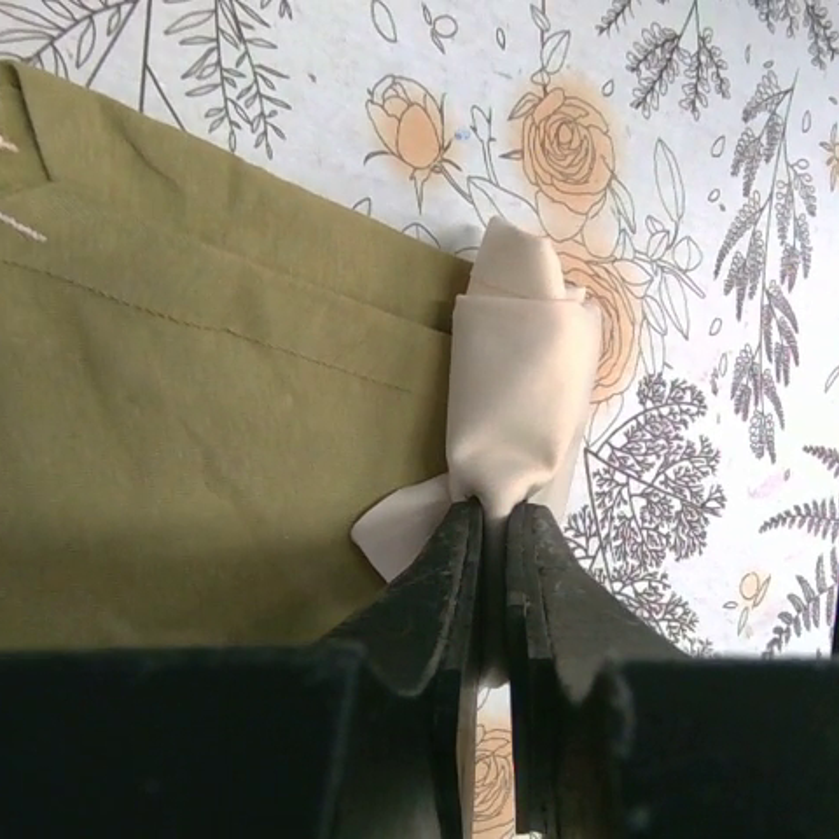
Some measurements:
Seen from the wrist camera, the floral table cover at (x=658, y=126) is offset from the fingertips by 3.8 cm right.
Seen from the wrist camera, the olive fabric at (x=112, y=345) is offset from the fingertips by 6.4 cm left.
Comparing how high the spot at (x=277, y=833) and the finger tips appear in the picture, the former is lower.
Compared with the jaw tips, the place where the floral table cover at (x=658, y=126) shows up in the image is higher.
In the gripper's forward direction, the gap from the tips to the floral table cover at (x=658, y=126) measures 9.7 cm.
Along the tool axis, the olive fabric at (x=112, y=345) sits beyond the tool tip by 0.7 cm.
